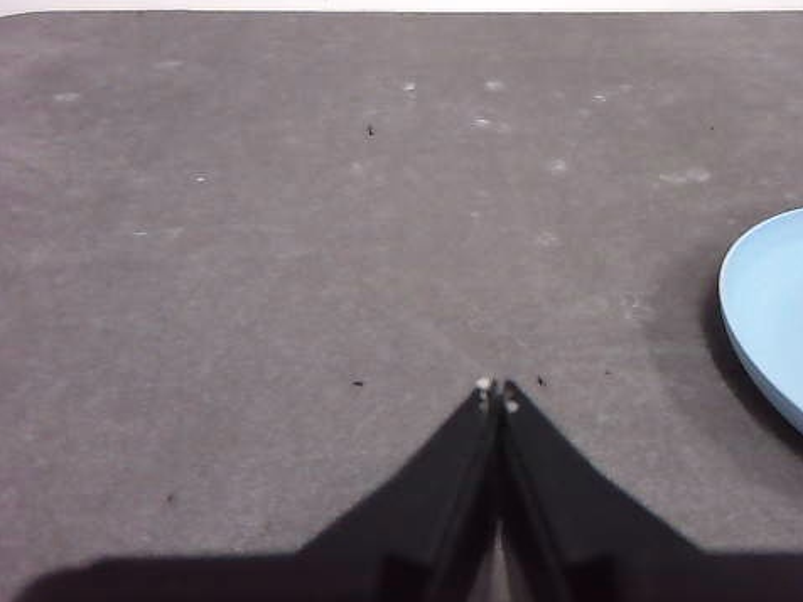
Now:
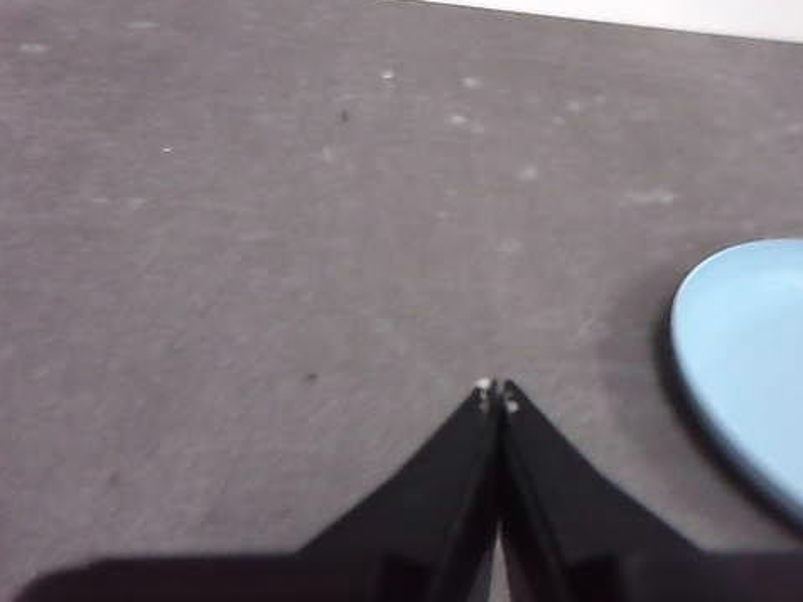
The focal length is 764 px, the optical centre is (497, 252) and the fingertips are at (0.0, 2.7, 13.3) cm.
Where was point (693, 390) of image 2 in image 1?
[747, 363]
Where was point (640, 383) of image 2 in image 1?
[692, 361]
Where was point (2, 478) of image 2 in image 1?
[64, 505]
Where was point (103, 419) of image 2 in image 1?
[157, 440]
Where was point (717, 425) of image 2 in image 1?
[776, 397]
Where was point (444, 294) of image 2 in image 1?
[483, 291]
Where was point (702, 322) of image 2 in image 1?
[749, 295]
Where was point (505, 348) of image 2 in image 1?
[549, 338]
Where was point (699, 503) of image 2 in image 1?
[767, 475]
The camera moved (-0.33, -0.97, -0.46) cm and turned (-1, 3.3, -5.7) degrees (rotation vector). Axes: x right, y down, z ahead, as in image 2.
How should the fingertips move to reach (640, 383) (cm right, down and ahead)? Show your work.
Same point in image 1: (692, 361)
Lens distortion: small
With the camera's turn undone = (692, 361) rotated by (1, -3.3, 5.7) degrees = (635, 363)
Parallax in y = 363 - 383 = -20 px
Pixels from centre = 363 - 252 = 111 px
Depth = (focal length * move down - pixels from centre * move ahead) / parallax = (764 * (-0.97) - 111 * (-0.46)) / (-20) = (-741.08 - (-51.06)) / (-20) = -690.02 / (-20) = 34.5 cm
Right of the camera = (x - centre x) * depth / focal length = (640 - 497) * 34.5 / 764 = 6.5 cm
Down from the camera = (y - centre y) * depth / focal length = (383 - 252) * 34.5 / 764 = 5.9 cm
Offset = (right, down, depth) - fingertips = (6.5, 5.9, 34.5) - (0.0, 2.7, 13.3) = (6.5, 3.2, 21.2) cm
Between the fingers? no
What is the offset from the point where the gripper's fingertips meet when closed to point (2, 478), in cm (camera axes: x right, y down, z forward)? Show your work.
Same point in image 1: (64, 505)
Lens distortion: small
With the camera's turn undone = (64, 505) rotated by (1, -3.3, 5.7) degrees = (-17, 451)
Parallax in y = 451 - 478 = -27 px
Pixels from centre = 451 - 252 = 199 px
Depth = (focal length * move down - pixels from centre * move ahead) / parallax = (764 * (-0.97) - 199 * (-0.46)) / (-27) = (-741.08 - (-91.54)) / (-27) = -649.54 / (-27) = 24.1 cm
Right of the camera = (x - centre x) * depth / focal length = (2 - 497) * 24.1 / 764 = -15.6 cm
Down from the camera = (y - centre y) * depth / focal length = (478 - 252) * 24.1 / 764 = 7.1 cm
Offset = (right, down, depth) - fingertips = (-15.6, 7.1, 24.1) - (0.0, 2.7, 13.3) = (-15.6, 4.4, 10.8) cm
Between the fingers? no
